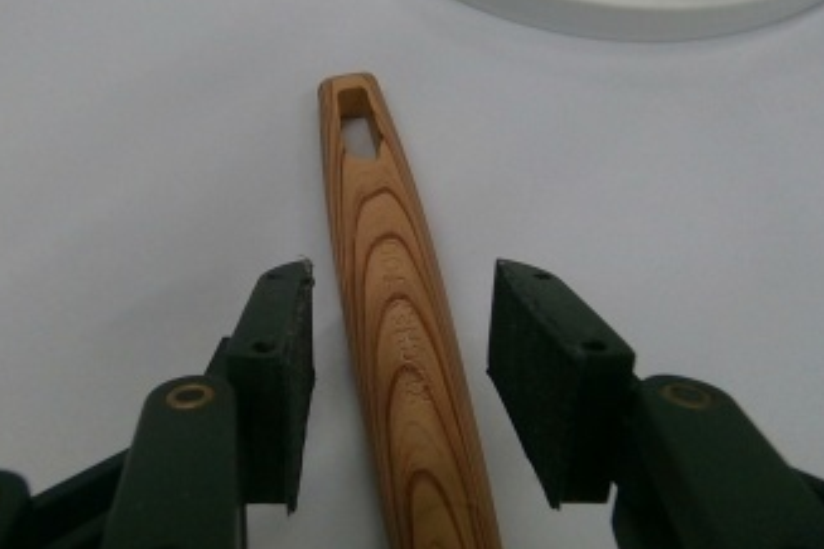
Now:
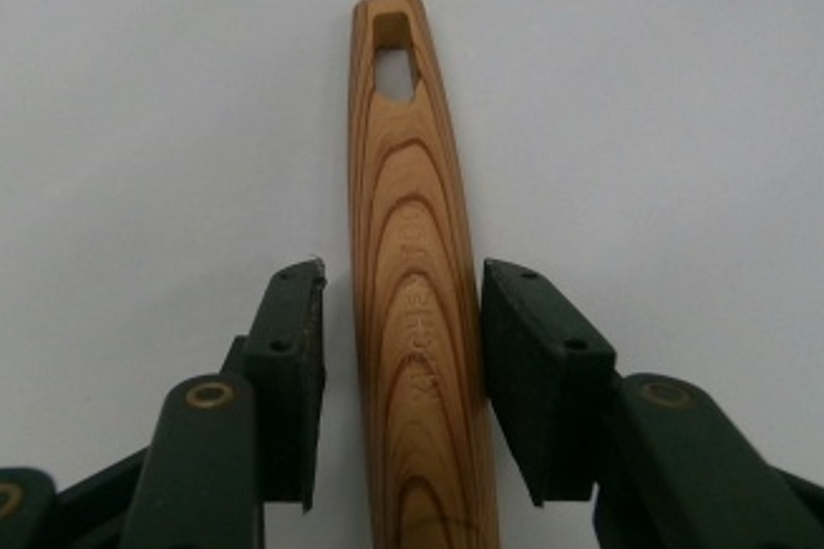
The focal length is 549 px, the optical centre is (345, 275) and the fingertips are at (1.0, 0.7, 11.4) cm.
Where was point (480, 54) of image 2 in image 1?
[430, 130]
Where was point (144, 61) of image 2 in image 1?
[127, 131]
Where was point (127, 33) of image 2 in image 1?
[112, 107]
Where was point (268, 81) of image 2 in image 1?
[242, 150]
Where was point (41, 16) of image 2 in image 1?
[33, 91]
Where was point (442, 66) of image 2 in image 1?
[399, 131]
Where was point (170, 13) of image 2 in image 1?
[152, 90]
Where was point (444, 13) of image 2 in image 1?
[398, 95]
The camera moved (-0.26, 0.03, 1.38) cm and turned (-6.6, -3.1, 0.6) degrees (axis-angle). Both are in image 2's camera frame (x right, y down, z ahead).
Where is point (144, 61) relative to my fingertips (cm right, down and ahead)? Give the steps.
In image 1: (127, 131)
Lens distortion: small
With the camera's turn undone = (127, 131) rotated by (6.6, 3.1, -0.6) degrees = (151, 67)
Disparity in x = 151 − 144 = 7 px, too small to triangulate
Depth ≈ 12.7 cm
Right of the camera = (x − centre x) × depth ÷ focal length = (144 − 345) × 12.7 ÷ 549 = -4.6 cm
Down from the camera = (y − centre y) × depth ÷ focal length = (61 − 275) × 12.7 ÷ 549 = -5.0 cm
Offset = (right, down, depth) − fingertips = (-4.6, -5.0, 12.7) − (1.0, 0.7, 11.4) = (-5.6, -5.7, 1.3) cm
If I closed now, would that point be between the fingertips? no
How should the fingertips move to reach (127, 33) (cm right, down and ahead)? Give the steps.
In image 1: (112, 107)
Lens distortion: small
With the camera's turn undone = (112, 107) rotated by (6.6, 3.1, -0.6) degrees = (135, 42)
Disparity in y = 42 − 33 = 9 px, too small to triangulate
Depth ≈ 12.9 cm
Right of the camera = (x − centre x) × depth ÷ focal length = (127 − 345) × 12.9 ÷ 549 = -5.1 cm
Down from the camera = (y − centre y) × depth ÷ focal length = (33 − 275) × 12.9 ÷ 549 = -5.7 cm
Offset = (right, down, depth) − fingertips = (-5.1, -5.7, 12.9) − (1.0, 0.7, 11.4) = (-6.1, -6.4, 1.5) cm
If I closed now, would that point be between the fingertips? no
